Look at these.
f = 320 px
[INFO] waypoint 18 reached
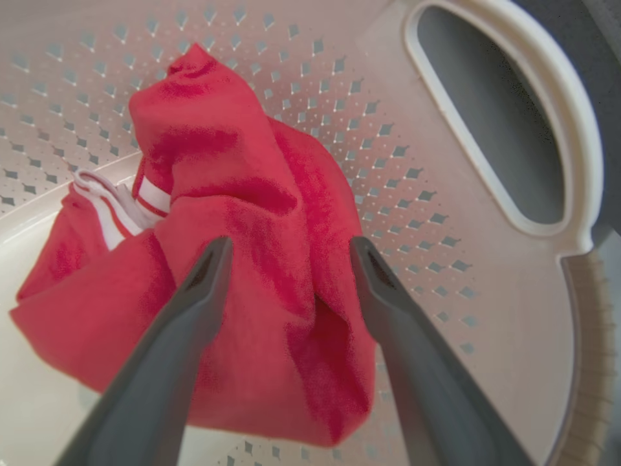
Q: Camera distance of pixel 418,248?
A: Roughly 16.1 cm.
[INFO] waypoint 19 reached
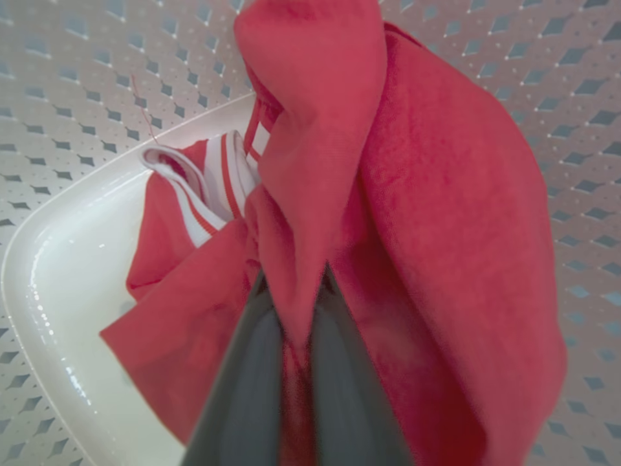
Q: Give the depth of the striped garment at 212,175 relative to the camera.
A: Roughly 16.5 cm.
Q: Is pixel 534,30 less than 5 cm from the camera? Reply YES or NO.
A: NO.
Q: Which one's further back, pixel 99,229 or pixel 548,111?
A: Pixel 99,229.
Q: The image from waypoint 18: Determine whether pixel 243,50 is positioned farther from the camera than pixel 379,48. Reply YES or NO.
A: YES.
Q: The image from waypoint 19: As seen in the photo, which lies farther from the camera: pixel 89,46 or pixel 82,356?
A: Pixel 82,356.
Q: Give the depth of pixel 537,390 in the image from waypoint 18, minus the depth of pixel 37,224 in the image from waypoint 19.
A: -3.9 cm.
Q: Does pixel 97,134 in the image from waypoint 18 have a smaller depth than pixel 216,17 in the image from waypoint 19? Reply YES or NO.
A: NO.
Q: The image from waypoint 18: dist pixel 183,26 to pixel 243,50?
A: Roughly 2.8 cm.
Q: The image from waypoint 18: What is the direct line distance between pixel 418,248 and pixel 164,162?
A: Roughly 13.4 cm.
